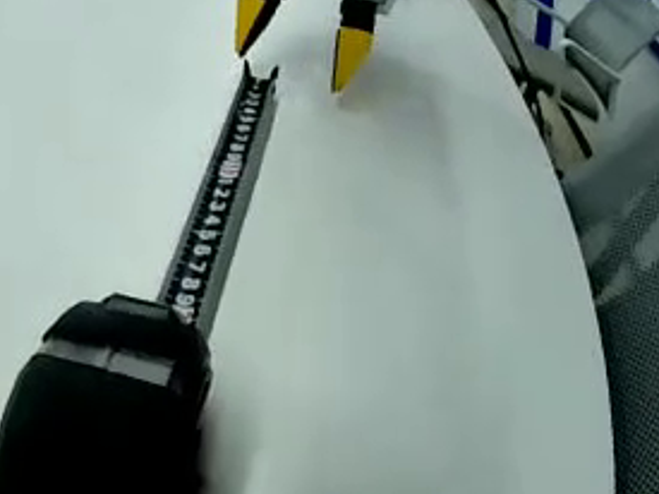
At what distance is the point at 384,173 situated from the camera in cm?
32.8

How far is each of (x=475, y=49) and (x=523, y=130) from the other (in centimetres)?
17.0

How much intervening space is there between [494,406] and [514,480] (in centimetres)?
3.8

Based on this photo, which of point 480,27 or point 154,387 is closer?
point 154,387

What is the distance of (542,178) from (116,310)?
36.9cm

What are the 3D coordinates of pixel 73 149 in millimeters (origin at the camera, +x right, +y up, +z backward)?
(-148, 63, -274)

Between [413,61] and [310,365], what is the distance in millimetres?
358

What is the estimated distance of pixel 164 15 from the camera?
0.433 metres

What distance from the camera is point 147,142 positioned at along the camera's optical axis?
29.2 cm

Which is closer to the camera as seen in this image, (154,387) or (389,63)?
(154,387)

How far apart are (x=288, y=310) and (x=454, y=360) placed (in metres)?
0.087

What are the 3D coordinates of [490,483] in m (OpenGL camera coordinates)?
(0.081, -0.100, -0.209)

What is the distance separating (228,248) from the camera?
246mm

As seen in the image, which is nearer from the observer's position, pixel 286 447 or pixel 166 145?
pixel 286 447

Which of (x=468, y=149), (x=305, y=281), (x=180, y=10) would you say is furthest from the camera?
(x=180, y=10)

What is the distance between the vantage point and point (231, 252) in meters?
0.246

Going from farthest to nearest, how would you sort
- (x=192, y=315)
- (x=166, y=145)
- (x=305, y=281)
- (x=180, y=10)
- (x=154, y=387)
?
(x=180, y=10), (x=166, y=145), (x=305, y=281), (x=192, y=315), (x=154, y=387)

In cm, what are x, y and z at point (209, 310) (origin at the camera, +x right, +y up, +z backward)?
(-5.3, -2.8, -21.9)

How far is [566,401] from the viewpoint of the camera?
0.254m

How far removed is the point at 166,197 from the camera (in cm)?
26.4

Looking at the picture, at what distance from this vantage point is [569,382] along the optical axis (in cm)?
26.3

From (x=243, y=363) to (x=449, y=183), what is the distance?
20.2 cm

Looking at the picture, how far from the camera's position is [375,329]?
0.244 m
